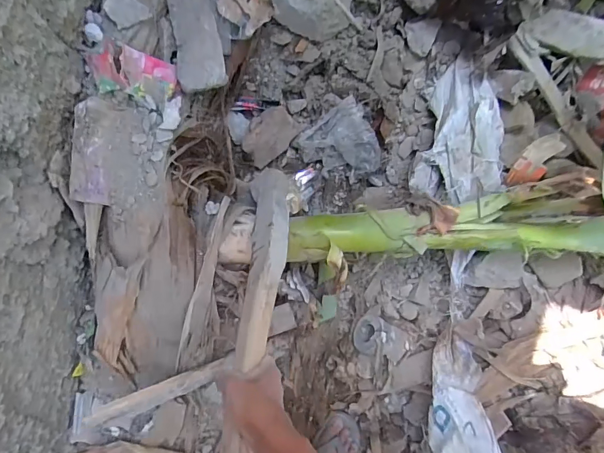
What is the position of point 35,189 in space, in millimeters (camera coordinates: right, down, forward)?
(-340, -48, 506)

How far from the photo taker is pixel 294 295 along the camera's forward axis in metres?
0.827

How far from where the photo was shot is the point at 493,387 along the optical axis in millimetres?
810

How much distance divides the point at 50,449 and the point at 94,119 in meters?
0.588

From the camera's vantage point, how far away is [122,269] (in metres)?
0.608

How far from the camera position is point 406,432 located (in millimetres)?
926

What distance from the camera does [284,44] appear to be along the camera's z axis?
27.64 inches

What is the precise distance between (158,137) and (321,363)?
1.972ft

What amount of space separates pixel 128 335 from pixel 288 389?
38.7 cm

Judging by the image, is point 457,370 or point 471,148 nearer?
point 471,148

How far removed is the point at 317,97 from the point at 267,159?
0.157 metres

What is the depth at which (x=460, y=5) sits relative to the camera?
0.617 meters

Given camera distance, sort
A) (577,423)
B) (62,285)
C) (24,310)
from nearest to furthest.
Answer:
(24,310) < (62,285) < (577,423)

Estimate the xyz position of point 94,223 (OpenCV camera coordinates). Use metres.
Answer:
(-0.297, -0.004, 0.569)

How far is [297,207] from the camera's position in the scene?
0.796m

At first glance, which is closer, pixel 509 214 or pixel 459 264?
pixel 509 214

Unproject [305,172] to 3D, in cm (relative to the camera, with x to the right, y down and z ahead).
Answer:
(0.7, -11.2, 81.7)

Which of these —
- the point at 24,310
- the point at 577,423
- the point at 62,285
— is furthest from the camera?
the point at 577,423

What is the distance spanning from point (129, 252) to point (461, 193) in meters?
0.568

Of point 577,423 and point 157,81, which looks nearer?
point 157,81

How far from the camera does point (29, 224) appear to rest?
501 millimetres

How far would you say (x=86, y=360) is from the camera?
0.712m

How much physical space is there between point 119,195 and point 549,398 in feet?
2.773
